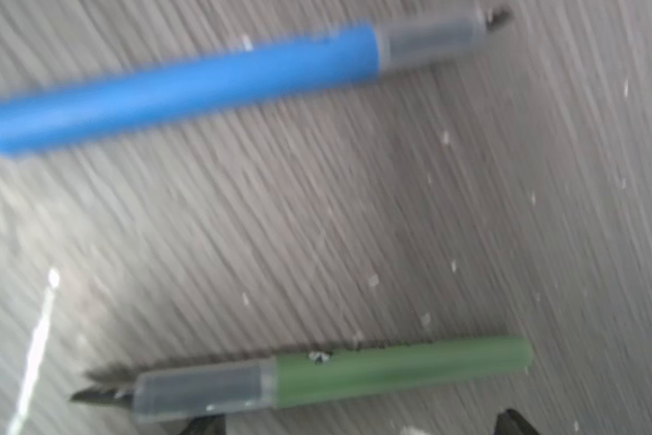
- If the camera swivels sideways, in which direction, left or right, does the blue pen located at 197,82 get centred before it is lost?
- Left
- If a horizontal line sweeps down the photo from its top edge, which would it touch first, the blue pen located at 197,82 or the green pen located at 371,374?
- The blue pen
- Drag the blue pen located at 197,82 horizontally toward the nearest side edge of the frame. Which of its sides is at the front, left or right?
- Left
